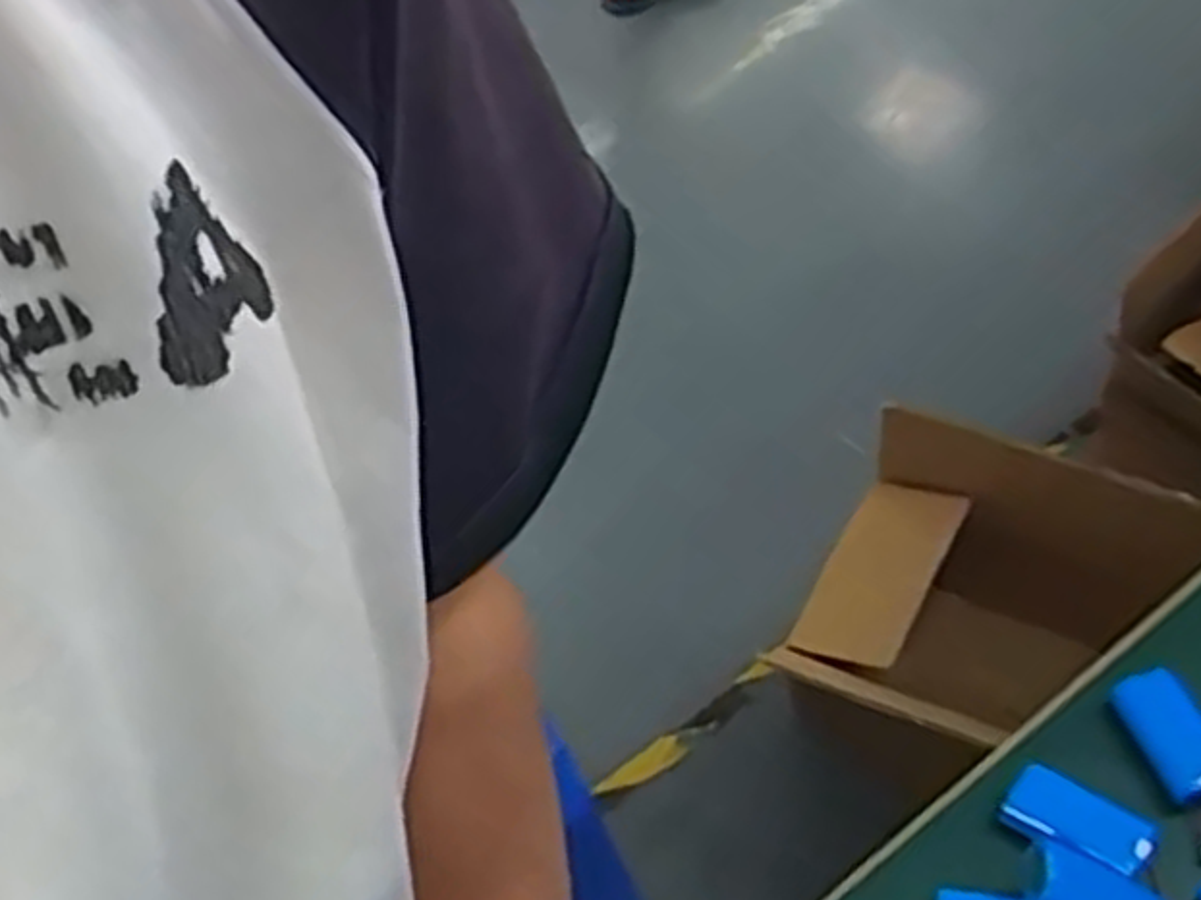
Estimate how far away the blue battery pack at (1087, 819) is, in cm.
63.4
